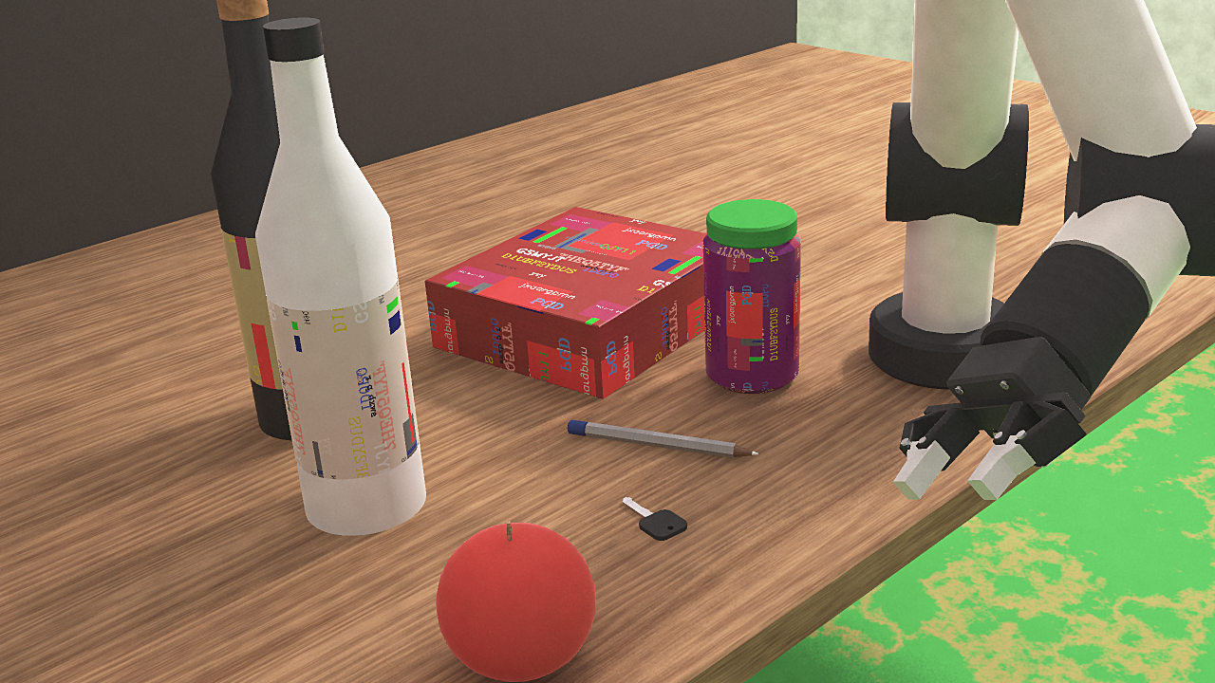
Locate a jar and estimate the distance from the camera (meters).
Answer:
(752,295), 0.882 meters

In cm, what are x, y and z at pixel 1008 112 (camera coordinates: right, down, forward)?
(26.2, -15.0, 84.2)

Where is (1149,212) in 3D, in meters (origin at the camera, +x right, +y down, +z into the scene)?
(0.282, -0.067, 0.670)

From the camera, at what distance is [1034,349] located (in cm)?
63.1

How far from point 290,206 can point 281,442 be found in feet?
0.797

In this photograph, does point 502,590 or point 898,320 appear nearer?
point 502,590

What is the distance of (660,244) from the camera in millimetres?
1035

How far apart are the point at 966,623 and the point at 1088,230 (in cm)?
148.0

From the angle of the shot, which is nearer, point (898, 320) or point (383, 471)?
point (383, 471)

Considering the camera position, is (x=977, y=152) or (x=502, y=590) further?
(x=977, y=152)

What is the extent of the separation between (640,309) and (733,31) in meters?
0.978

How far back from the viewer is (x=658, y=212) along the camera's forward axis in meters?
1.274

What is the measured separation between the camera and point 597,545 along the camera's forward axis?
29.94 inches

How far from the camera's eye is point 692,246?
1028 mm

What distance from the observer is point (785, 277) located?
883 millimetres

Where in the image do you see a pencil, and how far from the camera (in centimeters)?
[658,439], 85.5 centimeters

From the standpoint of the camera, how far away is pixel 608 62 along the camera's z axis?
1.668m

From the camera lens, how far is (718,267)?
0.885 meters

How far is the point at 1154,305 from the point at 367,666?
452 mm
